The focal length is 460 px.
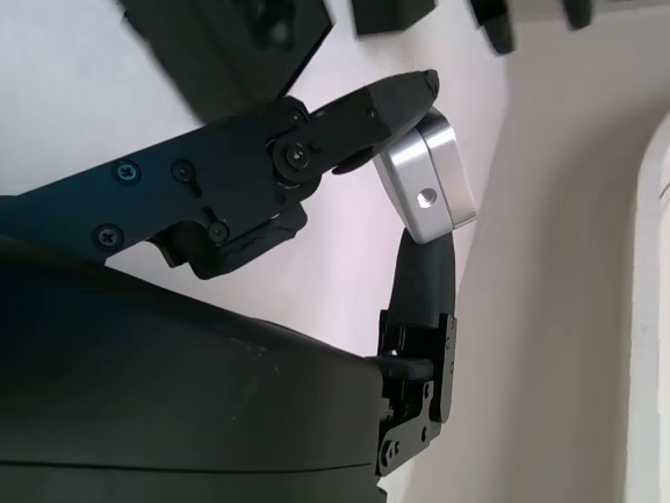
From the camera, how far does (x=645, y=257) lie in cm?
58.7

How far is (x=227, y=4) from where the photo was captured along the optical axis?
17.9 centimetres

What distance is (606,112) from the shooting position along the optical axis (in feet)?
2.748

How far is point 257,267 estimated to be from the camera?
0.272 metres

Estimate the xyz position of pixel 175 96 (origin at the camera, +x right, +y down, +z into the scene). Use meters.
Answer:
(-0.071, -0.069, 0.205)

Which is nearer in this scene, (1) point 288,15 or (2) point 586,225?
(1) point 288,15

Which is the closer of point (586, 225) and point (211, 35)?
point (211, 35)

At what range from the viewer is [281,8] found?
0.201 meters

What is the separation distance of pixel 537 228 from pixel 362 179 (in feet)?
1.674

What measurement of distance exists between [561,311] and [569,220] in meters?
0.169

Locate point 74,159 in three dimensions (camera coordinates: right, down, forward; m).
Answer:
(-0.097, -0.034, 0.172)

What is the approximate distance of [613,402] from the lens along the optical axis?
60.5cm

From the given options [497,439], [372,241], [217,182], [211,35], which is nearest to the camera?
[217,182]

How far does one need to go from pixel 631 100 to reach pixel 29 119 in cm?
97.4

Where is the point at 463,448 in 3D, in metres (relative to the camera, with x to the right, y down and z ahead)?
(0.184, 0.281, 0.644)

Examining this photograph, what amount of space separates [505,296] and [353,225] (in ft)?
1.484

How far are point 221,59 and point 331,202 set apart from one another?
0.547ft

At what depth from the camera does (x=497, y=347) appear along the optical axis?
697mm

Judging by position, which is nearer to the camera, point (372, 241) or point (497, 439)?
point (372, 241)

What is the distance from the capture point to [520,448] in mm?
620

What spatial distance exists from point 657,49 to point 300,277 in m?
0.955

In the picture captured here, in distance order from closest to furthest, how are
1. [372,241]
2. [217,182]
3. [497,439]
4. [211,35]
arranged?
[217,182]
[211,35]
[372,241]
[497,439]

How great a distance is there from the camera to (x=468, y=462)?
0.634m
